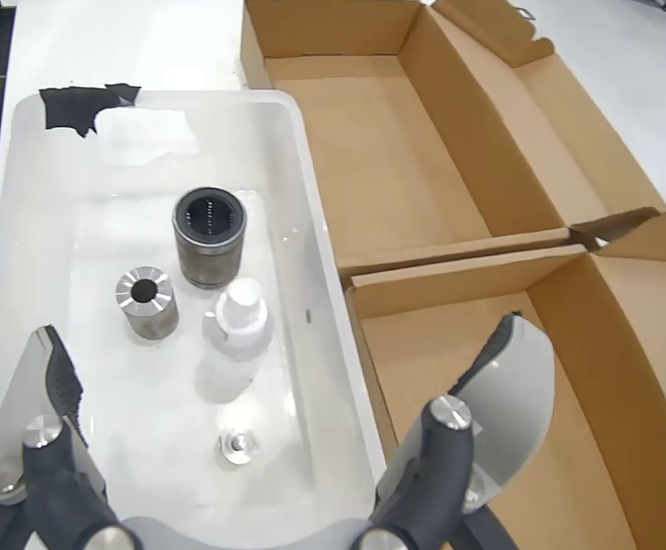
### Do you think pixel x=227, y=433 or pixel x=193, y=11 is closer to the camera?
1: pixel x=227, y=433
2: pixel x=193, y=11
1

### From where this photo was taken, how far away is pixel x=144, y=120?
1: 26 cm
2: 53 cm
1

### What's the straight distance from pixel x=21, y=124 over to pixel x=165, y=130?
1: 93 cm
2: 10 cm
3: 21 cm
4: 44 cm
2

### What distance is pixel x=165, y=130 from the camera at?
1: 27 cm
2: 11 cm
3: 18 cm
1

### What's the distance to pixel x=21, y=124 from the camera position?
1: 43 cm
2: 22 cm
2

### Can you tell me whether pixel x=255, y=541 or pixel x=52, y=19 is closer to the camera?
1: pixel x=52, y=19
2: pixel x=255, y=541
2

